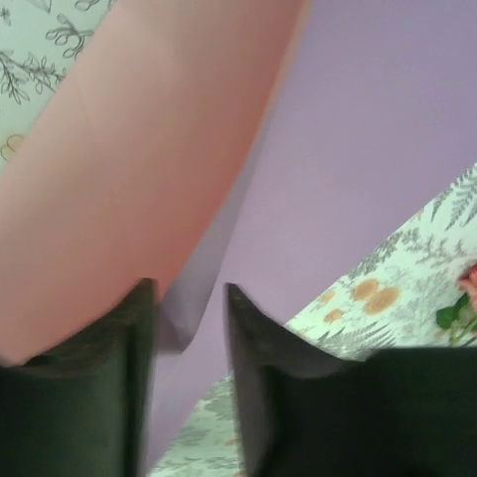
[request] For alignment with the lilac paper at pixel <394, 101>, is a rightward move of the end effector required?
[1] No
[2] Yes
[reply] [2]
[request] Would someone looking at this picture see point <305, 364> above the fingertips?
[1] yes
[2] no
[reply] [2]
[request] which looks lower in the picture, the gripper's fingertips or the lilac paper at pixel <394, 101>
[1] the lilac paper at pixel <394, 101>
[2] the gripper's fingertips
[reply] [2]
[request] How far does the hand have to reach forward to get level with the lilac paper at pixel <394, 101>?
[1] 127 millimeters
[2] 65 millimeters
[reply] [1]
